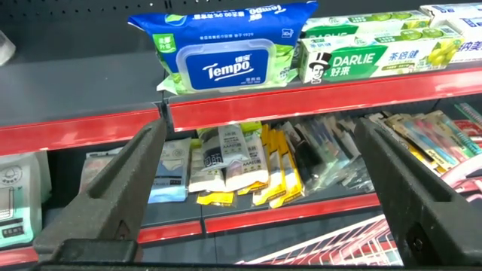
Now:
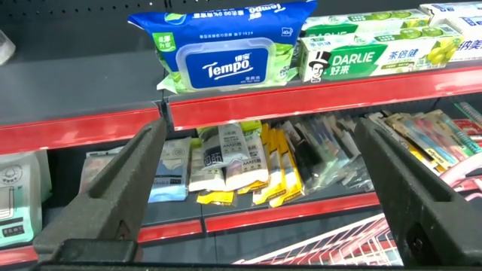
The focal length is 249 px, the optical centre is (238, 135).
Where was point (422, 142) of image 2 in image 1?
[422, 143]
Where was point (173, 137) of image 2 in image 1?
[173, 138]
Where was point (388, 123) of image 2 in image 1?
[388, 124]
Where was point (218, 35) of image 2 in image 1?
[218, 36]
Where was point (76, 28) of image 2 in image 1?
[76, 28]
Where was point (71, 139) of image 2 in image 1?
[71, 140]
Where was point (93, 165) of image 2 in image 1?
[92, 165]
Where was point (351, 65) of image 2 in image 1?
[351, 66]
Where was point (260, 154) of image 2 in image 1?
[260, 155]
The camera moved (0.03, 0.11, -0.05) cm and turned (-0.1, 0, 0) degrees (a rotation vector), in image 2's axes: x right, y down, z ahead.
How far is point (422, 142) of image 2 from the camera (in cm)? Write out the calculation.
Same point in image 1: (422, 143)
Lens distortion: small
With the camera's turn undone = (422, 143) rotated by (0.1, 0, 0) degrees = (422, 143)
Disparity in y = 143 - 142 = 1 px, too small to triangulate
Depth by eye ~ 71.1 cm
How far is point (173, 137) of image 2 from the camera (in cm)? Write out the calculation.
Same point in image 1: (173, 138)
Lens distortion: small
With the camera's turn undone = (173, 138) rotated by (0.1, 0, 0) degrees = (173, 138)
Disparity in y = 138 - 137 = 1 px, too small to triangulate
Depth by eye ~ 75.5 cm
